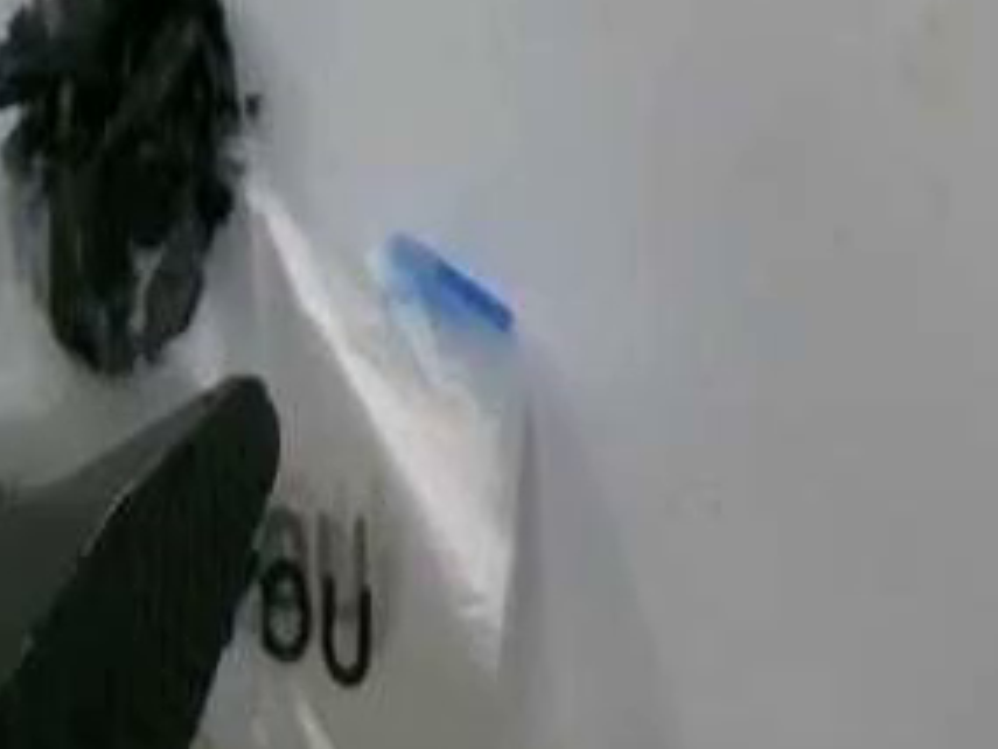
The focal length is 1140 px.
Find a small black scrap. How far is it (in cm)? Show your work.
Pixel: (113, 71)
Endpoints: (9, 172), (254, 113)
Size in pixels = sqrt((254 - 9)**2 + (172 - 113)**2) = 252 px
Real size ~ 9.3 cm
Distance = focal length * real size / size in pixels = 1140 * 9.3 / 252 = 42.1 cm
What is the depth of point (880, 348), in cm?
46.4
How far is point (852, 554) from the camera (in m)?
0.468
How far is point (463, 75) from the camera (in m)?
0.457
